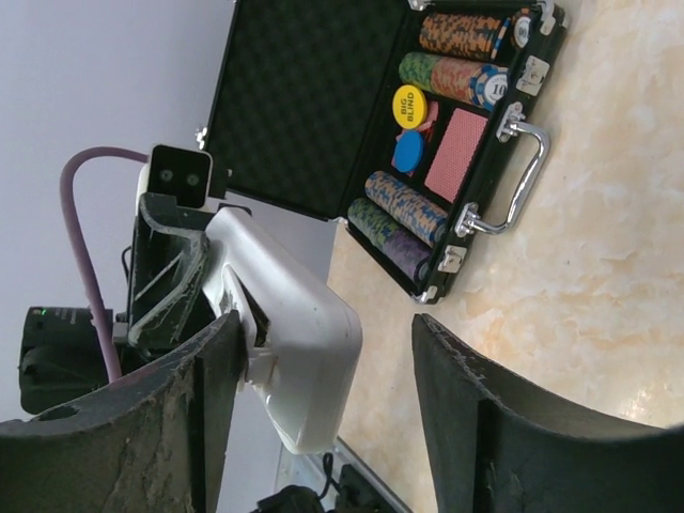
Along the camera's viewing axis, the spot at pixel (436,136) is 52.4cm out.
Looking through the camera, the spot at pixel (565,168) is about 39.2cm away.
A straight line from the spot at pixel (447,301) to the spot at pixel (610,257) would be 18.2cm long.
